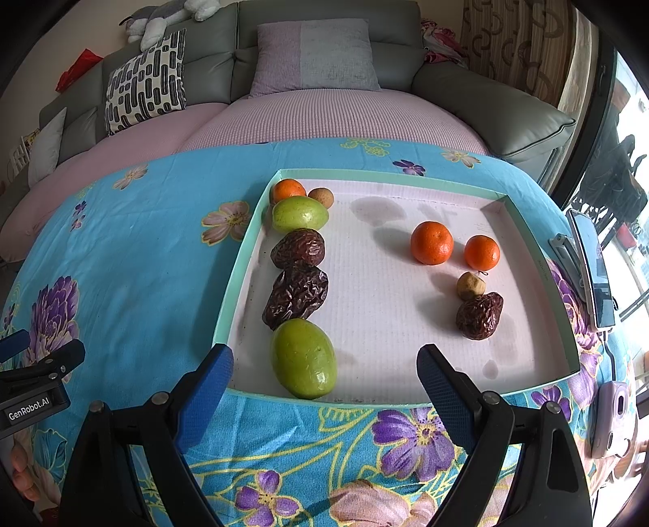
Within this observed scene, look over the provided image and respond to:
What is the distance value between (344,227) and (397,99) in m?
0.57

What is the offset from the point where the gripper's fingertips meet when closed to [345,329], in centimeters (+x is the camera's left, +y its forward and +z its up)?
(-1.5, 5.1, -0.1)

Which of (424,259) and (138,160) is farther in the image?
(138,160)

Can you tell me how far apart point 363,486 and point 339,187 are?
0.925ft

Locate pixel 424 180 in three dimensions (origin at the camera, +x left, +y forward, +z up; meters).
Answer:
(-0.116, 0.254, 0.113)

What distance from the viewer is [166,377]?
0.15 metres

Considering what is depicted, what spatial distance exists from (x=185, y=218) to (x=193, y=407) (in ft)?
0.85

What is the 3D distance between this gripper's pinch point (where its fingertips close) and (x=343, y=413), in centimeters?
5.6

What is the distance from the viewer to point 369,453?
128 millimetres

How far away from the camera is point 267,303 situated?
0.17m

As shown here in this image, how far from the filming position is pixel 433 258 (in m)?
0.20

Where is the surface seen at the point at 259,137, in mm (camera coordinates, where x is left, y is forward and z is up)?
(123, 417, 274)

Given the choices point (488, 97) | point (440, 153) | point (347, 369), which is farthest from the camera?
point (488, 97)

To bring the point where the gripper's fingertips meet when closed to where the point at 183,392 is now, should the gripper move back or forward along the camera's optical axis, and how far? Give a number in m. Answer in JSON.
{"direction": "back", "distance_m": 0.060}

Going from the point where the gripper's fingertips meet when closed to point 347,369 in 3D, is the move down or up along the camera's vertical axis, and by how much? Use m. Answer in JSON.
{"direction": "down", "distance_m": 0.026}

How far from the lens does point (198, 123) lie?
0.59 metres

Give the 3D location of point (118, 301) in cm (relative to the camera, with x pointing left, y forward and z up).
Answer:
(21.0, 19.1, -2.4)

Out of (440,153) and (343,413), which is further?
(440,153)

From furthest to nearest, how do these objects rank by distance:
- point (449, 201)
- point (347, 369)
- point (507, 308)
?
point (449, 201), point (507, 308), point (347, 369)

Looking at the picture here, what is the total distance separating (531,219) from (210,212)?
0.44 m

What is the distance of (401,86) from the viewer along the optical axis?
70.8cm

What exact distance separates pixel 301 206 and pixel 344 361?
0.13 metres

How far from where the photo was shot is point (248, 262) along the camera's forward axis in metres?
0.20

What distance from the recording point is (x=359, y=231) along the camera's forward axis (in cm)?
23.8

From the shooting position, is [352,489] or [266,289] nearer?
[352,489]

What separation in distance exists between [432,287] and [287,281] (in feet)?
0.40

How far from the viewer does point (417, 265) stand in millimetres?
213
